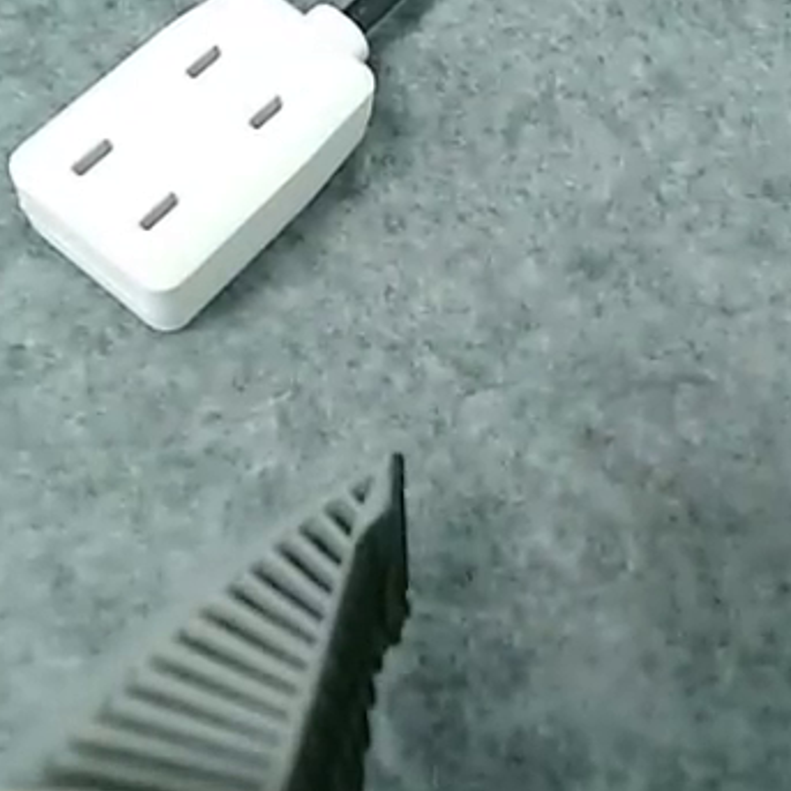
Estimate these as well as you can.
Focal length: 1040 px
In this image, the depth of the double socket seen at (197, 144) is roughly 130 millimetres.
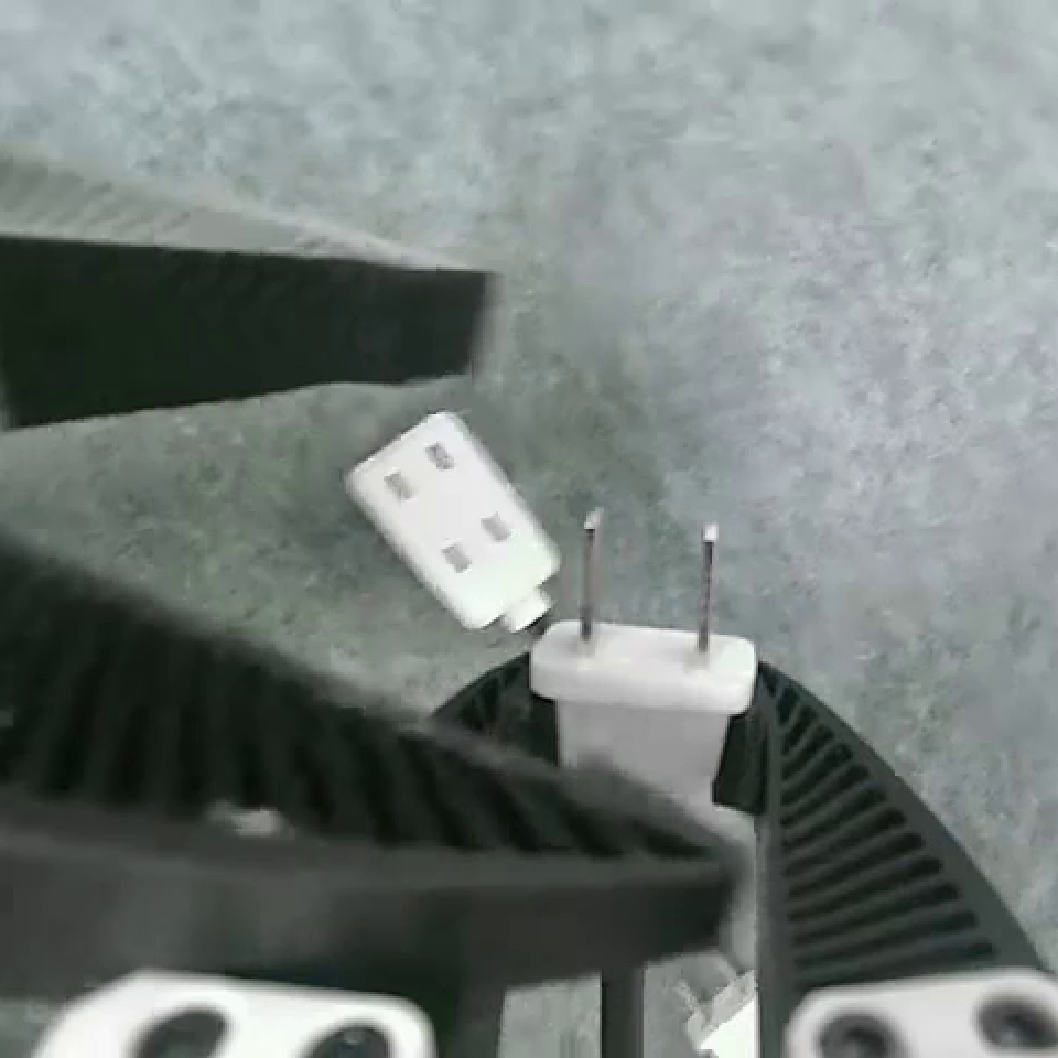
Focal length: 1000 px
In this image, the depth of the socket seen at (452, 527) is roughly 252 millimetres.
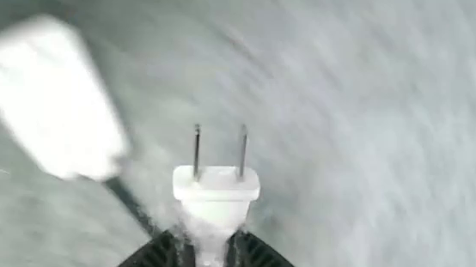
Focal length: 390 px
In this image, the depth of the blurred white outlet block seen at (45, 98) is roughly 145 millimetres.
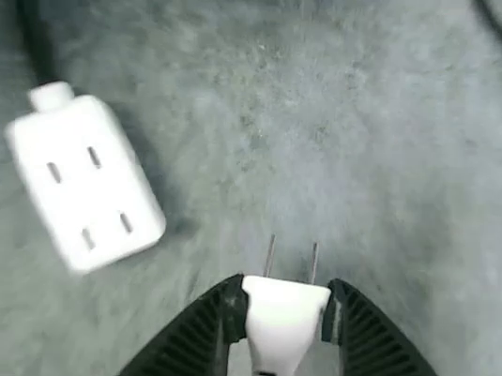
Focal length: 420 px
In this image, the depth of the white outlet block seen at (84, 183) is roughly 138 millimetres.
